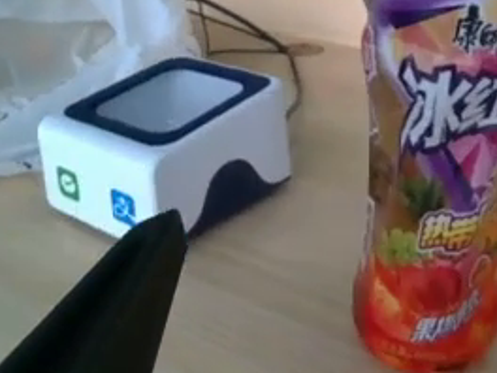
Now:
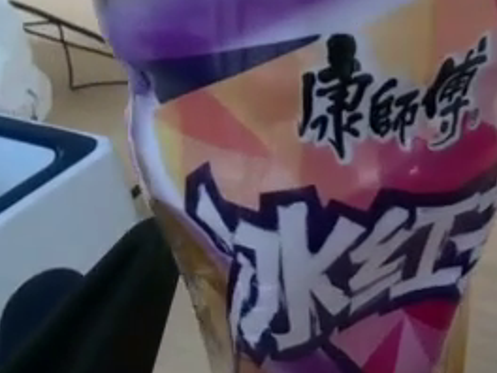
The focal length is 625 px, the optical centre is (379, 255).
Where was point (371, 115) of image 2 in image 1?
[480, 37]
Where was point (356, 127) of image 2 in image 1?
[474, 41]
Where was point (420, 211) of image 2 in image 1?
[496, 81]
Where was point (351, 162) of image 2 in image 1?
[470, 56]
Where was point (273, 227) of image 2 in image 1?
[436, 81]
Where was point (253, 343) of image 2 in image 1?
[413, 143]
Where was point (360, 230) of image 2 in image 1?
[470, 86]
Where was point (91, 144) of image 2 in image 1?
[266, 81]
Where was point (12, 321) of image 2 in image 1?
[214, 189]
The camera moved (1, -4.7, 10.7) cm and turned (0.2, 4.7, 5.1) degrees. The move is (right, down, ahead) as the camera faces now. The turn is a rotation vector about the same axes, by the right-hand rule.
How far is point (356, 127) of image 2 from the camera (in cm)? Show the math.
In image 1: (474, 41)
Lens distortion: small
With the camera's turn undone = (474, 41) rotated by (-0.2, -4.7, -5.1) degrees = (403, 40)
Shift in y = 40 - 127 = -87 px
Pixels from centre = 40 - 255 = -215 px
Depth = (focal length · move down - pixels from centre · move ahead) / shift = (625 · (-4.7) - (-215) · 10.7) / (-87) = (-2937.5 - (-2300.5)) / (-87) = -637 / (-87) = 7.3 cm
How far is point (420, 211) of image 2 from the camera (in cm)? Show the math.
In image 1: (496, 81)
Lens distortion: small
With the camera's turn undone = (496, 81) rotated by (-0.2, -4.7, -5.1) degrees = (428, 78)
Shift in y = 78 - 211 = -133 px
Pixels from centre = 78 - 255 = -177 px
Depth = (focal length · move down - pixels from centre · move ahead) / shift = (625 · (-4.7) - (-177) · 10.7) / (-133) = (-2937.5 - (-1893.9)) / (-133) = -1043.6 / (-133) = 7.8 cm
